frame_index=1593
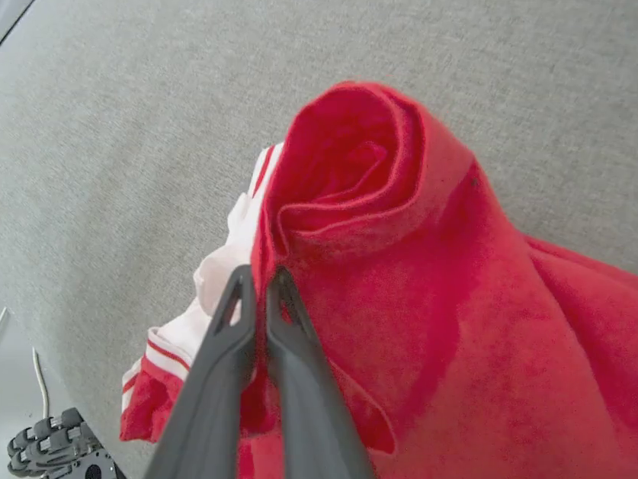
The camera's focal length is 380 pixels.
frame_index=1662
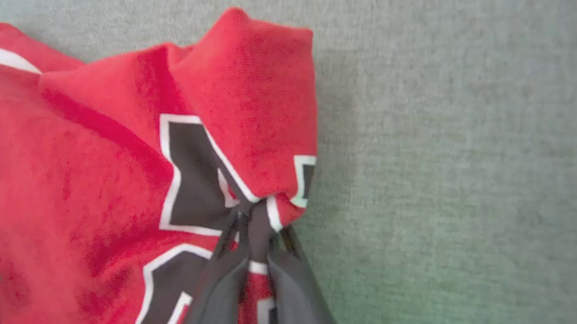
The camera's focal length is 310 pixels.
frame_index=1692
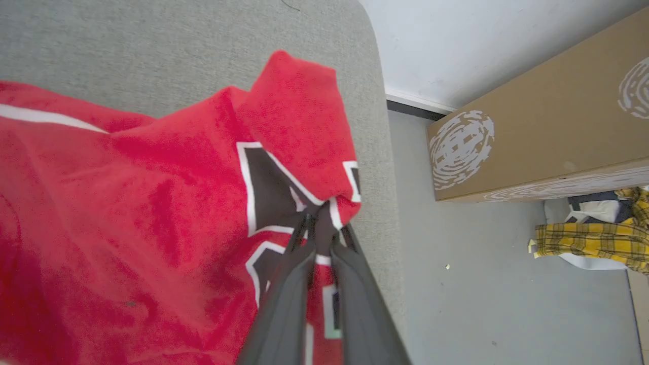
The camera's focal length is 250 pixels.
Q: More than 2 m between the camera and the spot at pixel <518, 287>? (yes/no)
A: no
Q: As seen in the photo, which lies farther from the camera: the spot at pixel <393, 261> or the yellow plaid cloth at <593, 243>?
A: the yellow plaid cloth at <593, 243>
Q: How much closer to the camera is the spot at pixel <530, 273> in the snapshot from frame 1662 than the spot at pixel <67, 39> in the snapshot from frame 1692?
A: 0.059 m
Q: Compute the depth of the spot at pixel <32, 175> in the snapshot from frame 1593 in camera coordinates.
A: about 0.242 m
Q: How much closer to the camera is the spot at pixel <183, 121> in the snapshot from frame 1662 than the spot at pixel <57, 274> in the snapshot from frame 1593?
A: 0.120 m
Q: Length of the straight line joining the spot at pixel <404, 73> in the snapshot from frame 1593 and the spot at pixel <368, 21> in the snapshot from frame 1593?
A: about 0.039 m
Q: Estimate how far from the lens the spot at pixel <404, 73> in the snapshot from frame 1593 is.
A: about 0.190 m
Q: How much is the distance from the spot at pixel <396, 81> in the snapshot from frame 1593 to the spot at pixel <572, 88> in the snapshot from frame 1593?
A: about 0.072 m
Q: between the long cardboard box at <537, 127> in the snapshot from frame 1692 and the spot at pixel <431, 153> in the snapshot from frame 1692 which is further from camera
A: the spot at pixel <431, 153> in the snapshot from frame 1692
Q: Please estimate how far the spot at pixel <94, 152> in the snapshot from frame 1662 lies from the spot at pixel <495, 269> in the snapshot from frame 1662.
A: about 0.134 m
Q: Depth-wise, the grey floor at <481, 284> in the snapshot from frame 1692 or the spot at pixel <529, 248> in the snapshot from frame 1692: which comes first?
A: the grey floor at <481, 284> in the snapshot from frame 1692
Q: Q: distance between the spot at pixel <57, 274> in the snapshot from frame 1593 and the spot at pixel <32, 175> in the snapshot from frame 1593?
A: about 0.084 m
